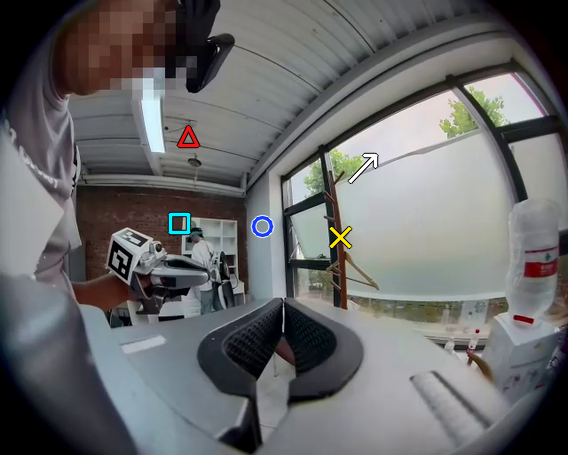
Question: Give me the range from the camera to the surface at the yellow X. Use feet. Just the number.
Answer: 2.3

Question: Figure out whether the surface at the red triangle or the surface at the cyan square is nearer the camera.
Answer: surface at the red triangle

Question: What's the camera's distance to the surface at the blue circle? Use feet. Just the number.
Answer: 7.6

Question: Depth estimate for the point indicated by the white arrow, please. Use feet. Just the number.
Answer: 3.6

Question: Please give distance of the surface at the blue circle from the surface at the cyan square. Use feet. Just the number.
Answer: 5.5

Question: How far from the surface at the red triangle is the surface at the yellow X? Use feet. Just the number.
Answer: 7.7

